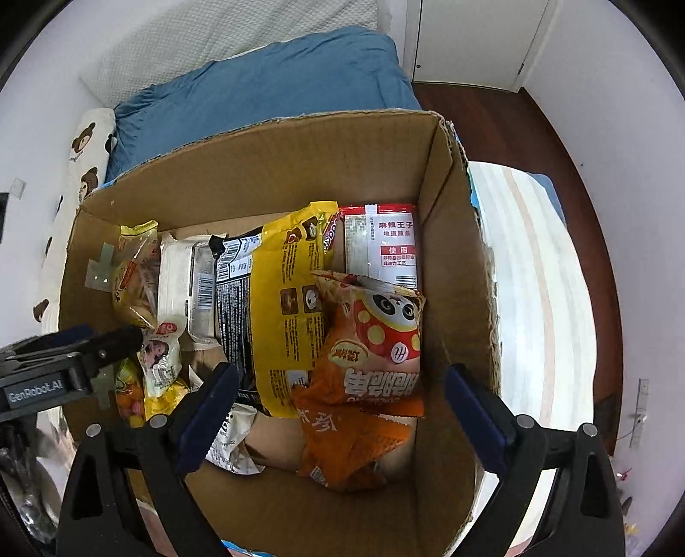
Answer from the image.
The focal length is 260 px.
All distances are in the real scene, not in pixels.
[INFO] line length the spot at pixel (194, 245) to the spot at pixel (423, 173): 187 mm
[INFO] line length the spot at pixel (428, 384) to the spot at pixel (225, 296): 159 mm
[INFO] line length the spot at pixel (311, 354) to the spot at pixel (244, 88): 978 mm
[INFO] the spot at pixel (194, 245) camera distance: 198 mm
